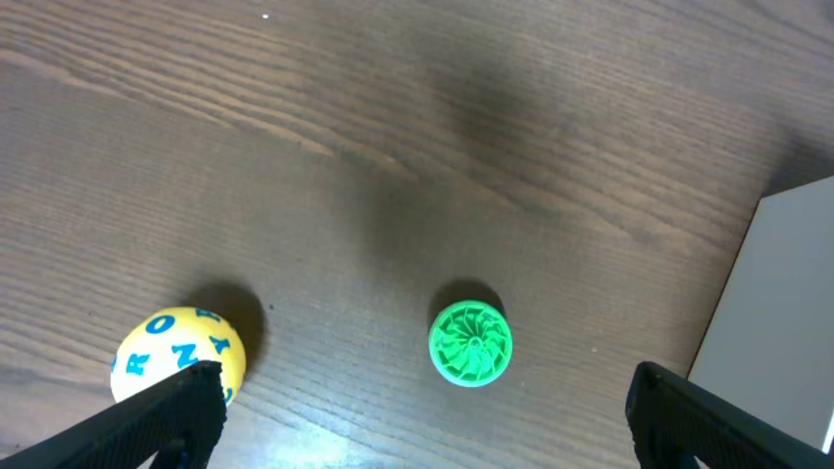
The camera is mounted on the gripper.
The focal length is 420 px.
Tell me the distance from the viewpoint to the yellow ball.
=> Roughly 21.9 centimetres
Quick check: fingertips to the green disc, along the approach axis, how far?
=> Roughly 13.3 centimetres
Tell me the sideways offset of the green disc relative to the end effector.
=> Right by 3.2 centimetres
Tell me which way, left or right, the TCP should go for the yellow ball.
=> Left
